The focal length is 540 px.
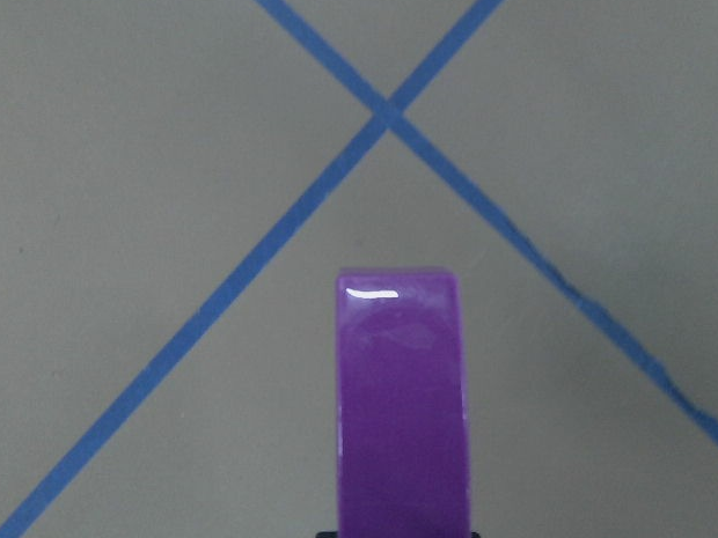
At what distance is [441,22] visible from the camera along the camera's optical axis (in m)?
0.280

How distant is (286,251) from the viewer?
26.8 centimetres

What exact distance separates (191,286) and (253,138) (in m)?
0.079

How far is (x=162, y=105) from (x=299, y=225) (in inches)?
3.49

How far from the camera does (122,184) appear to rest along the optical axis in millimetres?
262

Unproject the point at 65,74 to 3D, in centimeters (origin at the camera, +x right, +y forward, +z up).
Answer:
(-14.3, 26.2, 9.5)

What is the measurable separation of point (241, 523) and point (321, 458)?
49 mm

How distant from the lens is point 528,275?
278 mm

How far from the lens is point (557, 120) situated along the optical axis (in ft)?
0.930

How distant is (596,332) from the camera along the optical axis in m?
0.279

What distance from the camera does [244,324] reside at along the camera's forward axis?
264mm

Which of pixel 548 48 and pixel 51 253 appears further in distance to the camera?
pixel 548 48

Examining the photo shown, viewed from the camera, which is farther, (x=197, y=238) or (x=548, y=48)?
(x=548, y=48)

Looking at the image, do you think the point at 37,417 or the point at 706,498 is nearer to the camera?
the point at 37,417

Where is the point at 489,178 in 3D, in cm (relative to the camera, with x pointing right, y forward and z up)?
(6.7, 27.9, 4.7)

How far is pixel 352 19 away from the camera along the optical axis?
0.276 meters

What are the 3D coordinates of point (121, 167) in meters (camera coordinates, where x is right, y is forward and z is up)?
(-0.116, 0.263, 0.050)

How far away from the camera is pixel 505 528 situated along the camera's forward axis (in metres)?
0.270

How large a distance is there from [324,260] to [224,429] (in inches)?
3.76

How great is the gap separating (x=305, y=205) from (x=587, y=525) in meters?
0.218

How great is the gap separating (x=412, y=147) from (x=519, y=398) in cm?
13.9
